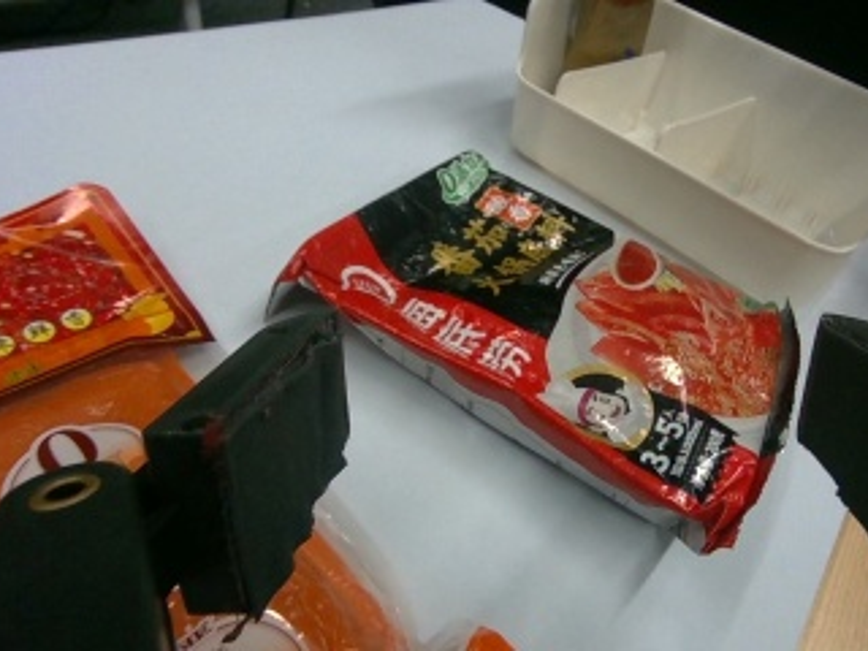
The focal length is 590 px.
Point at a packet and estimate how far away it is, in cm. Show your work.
Location: (598, 348)
Endpoints: (358, 209), (776, 449)
Size in the image = sqrt((776 - 358)^2 + (449 - 209)^2) = 482 px
Physical size: about 19.5 cm
Depth = focal length * physical size / size in the image = 590 * 19.5 / 482 = 23.9 cm
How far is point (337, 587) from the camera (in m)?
0.16
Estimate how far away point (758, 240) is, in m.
0.30
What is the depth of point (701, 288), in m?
0.27
